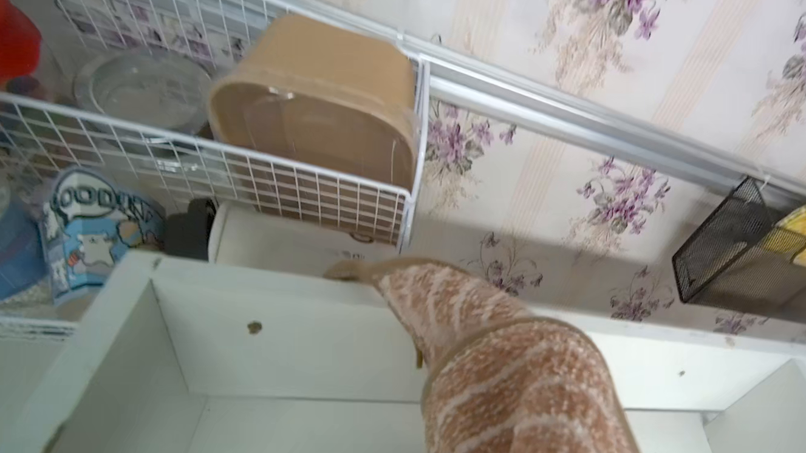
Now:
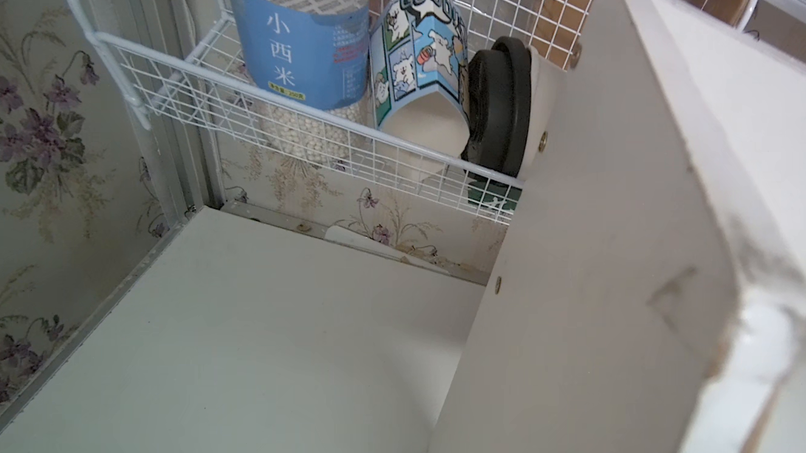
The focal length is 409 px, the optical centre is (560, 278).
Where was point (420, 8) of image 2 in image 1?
[67, 210]
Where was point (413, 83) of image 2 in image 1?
[66, 284]
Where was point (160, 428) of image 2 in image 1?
out of view
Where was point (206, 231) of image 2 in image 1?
out of view
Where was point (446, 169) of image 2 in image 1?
hidden
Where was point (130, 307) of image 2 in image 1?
out of view
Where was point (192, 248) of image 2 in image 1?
out of view
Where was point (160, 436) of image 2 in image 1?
out of view
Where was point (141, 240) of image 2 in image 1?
out of view
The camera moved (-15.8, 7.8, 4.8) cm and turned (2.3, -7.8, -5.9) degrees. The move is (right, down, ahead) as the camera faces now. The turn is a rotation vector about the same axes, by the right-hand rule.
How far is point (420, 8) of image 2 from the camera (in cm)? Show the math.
Match in image 1: (67, 210)
Lens distortion: small, but non-square pixels can throw off triangulation
Depth by eye ≈ 20.7 cm
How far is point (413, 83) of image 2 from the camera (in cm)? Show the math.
Match in image 1: (66, 284)
Lens distortion: small, but non-square pixels can throw off triangulation
Depth by eye ≈ 20.4 cm
